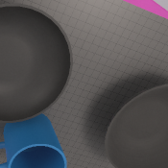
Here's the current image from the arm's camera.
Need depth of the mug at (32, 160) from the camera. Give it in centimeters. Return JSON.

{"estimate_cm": 40.0}

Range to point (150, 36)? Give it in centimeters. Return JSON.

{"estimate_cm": 40.8}

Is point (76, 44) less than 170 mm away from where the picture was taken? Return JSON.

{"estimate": false}

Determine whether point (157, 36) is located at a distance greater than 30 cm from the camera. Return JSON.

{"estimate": true}

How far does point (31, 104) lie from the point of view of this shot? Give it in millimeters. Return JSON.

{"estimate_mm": 366}

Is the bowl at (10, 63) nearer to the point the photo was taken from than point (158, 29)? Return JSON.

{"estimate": true}

